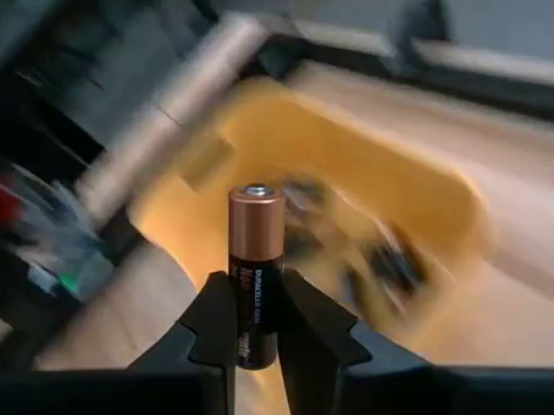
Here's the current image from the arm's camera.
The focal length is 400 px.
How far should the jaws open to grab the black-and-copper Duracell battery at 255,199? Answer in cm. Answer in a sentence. The black-and-copper Duracell battery at 255,199 is roughly 1.2 cm across.
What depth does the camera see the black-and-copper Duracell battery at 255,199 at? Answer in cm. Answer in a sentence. From the viewpoint of this photo, the black-and-copper Duracell battery at 255,199 is 9.2 cm away.
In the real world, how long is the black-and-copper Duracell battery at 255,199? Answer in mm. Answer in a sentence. Measured end to end, the black-and-copper Duracell battery at 255,199 is approximately 47 mm.
